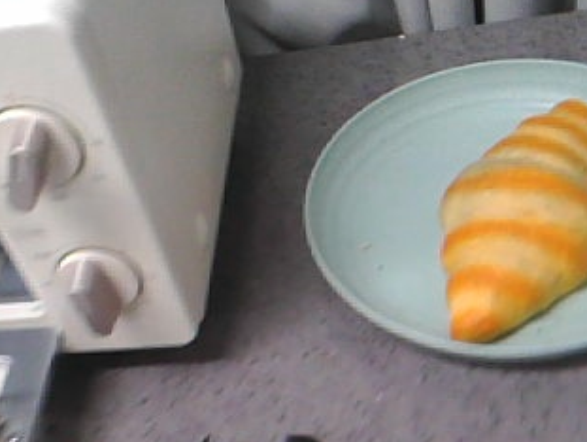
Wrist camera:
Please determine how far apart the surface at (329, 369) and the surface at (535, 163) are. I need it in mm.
138

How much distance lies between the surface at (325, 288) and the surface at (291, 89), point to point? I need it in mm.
168

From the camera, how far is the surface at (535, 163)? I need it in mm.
446

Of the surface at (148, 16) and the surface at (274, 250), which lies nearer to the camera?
surface at (148, 16)

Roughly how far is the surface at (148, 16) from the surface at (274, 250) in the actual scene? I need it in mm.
159

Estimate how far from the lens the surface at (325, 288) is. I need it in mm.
477

